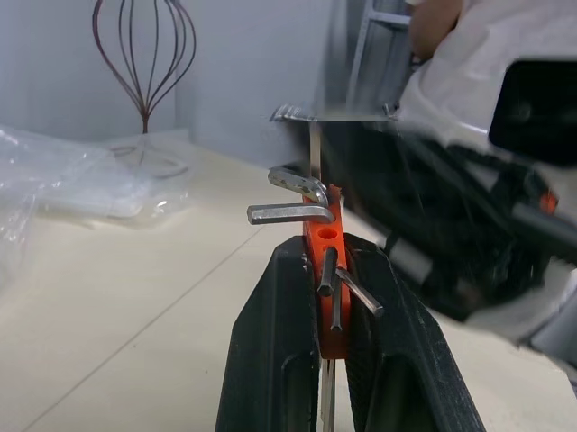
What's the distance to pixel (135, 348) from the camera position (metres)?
0.299 m.
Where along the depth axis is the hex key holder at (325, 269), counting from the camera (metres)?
0.073 m.
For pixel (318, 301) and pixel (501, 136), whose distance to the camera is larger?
Pixel (501, 136).
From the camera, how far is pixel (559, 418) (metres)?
0.313 m.
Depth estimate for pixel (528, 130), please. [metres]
0.130 m.
